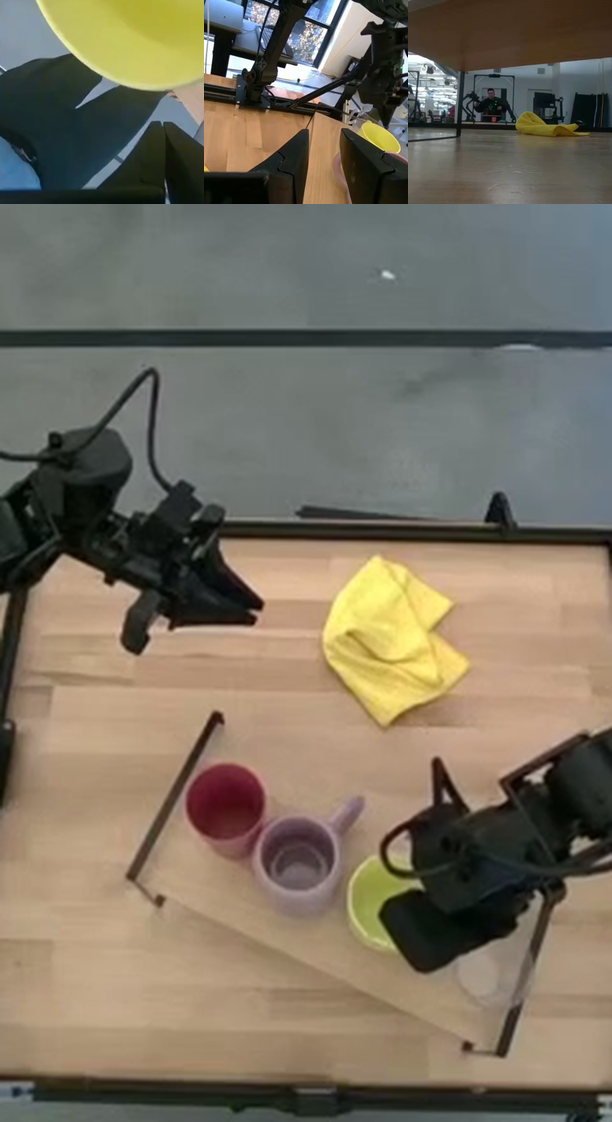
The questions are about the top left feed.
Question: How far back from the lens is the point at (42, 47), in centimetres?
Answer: I'd say 174.6cm.

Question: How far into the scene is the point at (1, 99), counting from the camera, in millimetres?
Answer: About 606mm from the camera.

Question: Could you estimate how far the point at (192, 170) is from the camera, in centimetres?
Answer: Somewhere near 6.5cm.

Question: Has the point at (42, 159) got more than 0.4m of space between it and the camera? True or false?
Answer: true

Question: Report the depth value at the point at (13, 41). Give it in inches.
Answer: Close to 74.3in.

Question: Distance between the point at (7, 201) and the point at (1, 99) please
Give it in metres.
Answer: My estimate is 0.606m.

